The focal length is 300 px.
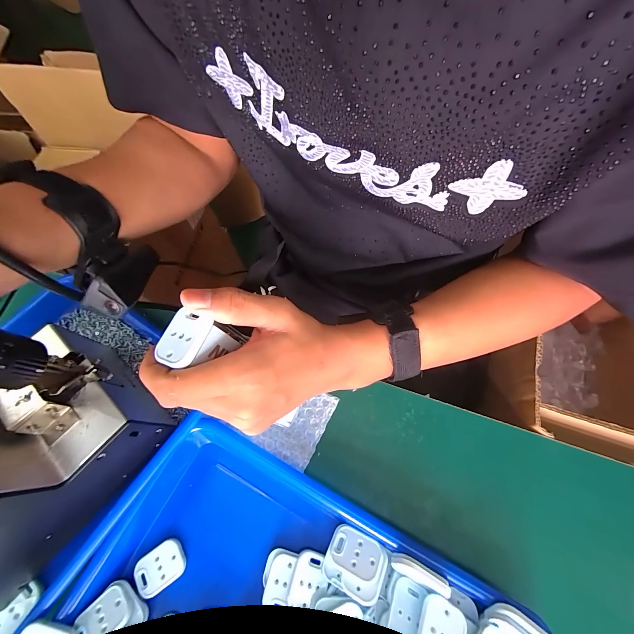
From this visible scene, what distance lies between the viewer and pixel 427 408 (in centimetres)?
29.7

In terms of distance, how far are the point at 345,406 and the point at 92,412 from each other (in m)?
0.213

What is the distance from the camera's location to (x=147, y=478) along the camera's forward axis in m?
0.253

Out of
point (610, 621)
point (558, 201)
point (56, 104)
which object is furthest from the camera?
point (56, 104)

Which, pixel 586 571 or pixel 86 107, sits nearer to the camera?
pixel 586 571

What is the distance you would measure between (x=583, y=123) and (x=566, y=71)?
33 millimetres

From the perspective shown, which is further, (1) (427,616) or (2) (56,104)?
(2) (56,104)

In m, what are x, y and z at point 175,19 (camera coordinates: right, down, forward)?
(-0.093, -0.196, 0.194)

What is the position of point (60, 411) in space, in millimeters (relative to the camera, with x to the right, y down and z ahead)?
(-186, 69, 215)

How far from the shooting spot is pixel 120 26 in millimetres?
209

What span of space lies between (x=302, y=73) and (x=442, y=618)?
0.360 metres

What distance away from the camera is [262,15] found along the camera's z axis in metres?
0.154

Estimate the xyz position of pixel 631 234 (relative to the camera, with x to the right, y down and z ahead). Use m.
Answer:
(0.185, -0.049, 0.173)

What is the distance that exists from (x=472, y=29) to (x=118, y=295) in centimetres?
24.5

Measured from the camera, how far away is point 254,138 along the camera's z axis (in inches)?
10.24

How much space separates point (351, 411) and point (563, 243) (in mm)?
219

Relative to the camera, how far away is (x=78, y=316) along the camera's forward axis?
347mm

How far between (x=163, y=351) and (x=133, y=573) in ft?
0.686

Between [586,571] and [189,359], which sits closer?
[189,359]

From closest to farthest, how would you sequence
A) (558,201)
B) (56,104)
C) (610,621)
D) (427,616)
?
(558,201) → (427,616) → (610,621) → (56,104)

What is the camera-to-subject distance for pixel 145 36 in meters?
0.211

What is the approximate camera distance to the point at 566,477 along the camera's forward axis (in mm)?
294

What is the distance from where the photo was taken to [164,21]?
0.648 feet
